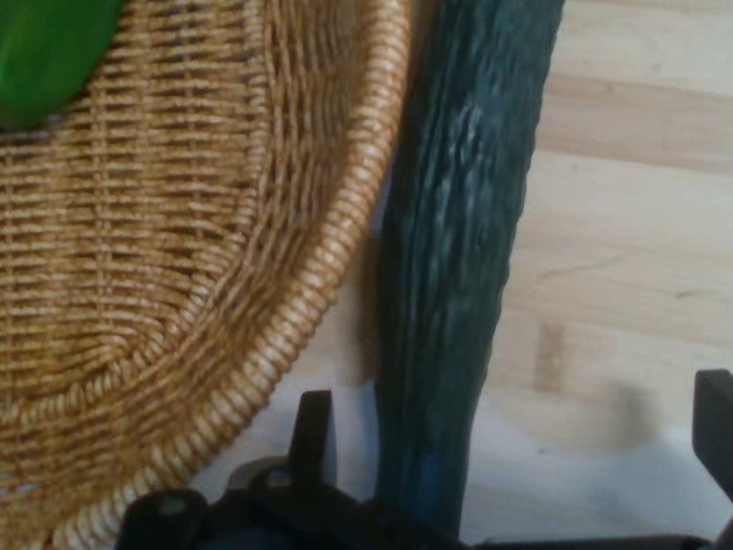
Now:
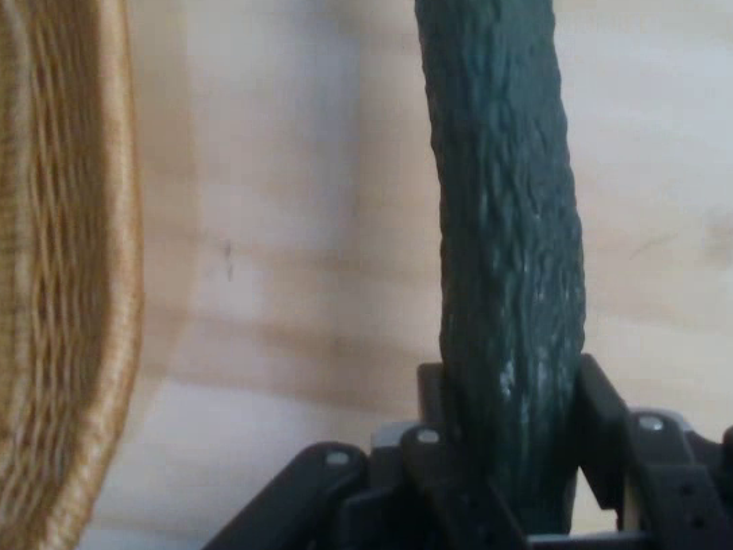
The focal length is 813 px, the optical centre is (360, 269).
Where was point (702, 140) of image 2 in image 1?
out of view
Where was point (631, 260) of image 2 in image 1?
out of view
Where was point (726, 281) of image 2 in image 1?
out of view
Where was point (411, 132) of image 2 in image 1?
out of view
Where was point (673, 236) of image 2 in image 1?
out of view
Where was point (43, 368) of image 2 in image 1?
[282, 114]
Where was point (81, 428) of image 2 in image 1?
[355, 127]
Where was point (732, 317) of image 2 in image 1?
out of view
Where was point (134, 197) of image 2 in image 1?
out of view
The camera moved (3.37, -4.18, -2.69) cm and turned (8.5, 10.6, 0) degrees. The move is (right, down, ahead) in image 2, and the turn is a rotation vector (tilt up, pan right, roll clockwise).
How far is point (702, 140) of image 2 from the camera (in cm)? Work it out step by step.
Same point in image 1: out of view, so can't triangulate
Depth by eye ≈ 31.6 cm
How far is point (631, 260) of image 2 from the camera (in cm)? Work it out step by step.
Same point in image 1: out of view, so can't triangulate
Depth by eye ≈ 29.8 cm
